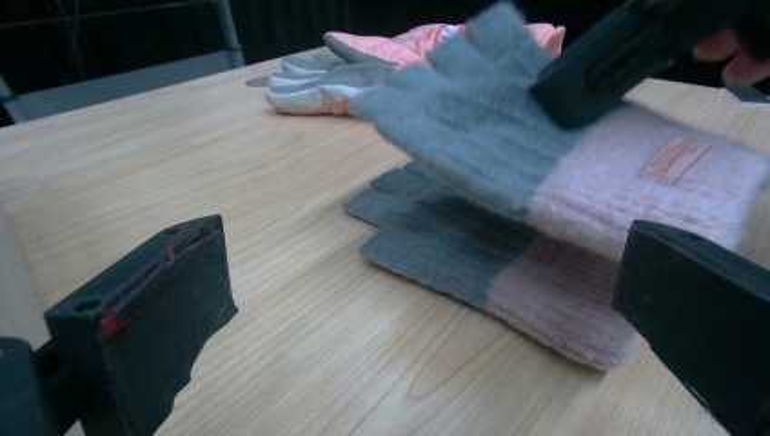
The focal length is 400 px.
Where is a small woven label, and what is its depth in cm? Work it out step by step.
Location: (680, 153)
Opposite edges: (664, 147), (686, 168)
Span in the image = sqrt((686 - 664)^2 + (168 - 147)^2) = 30 px
Actual span: about 1.0 cm
Depth = focal length * actual span / span in the image = 400 * 1.0 / 30 = 13.3 cm
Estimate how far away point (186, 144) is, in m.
0.326
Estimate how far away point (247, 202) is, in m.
0.247
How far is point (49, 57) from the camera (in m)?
0.986
